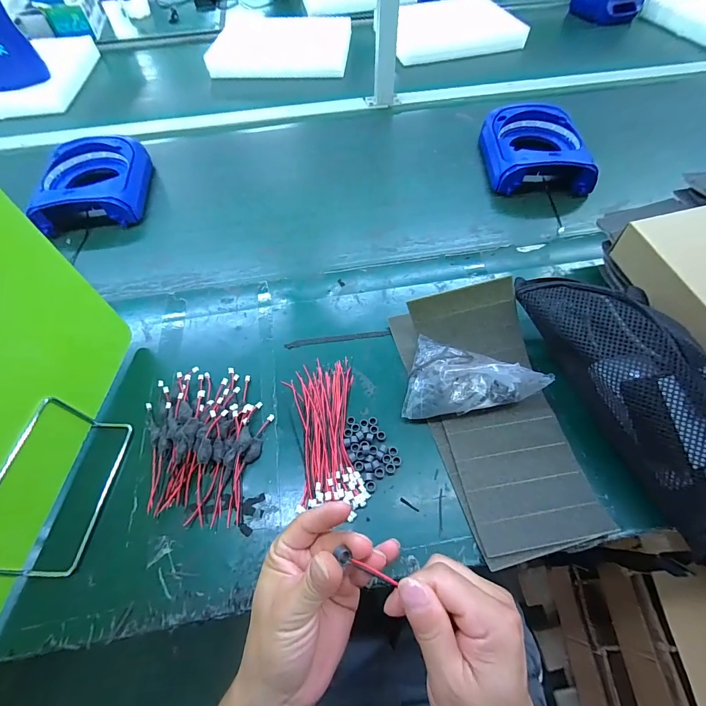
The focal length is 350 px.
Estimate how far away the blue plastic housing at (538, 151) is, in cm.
65.2
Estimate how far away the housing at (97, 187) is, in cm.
64.1
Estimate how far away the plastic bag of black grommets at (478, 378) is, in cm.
38.6
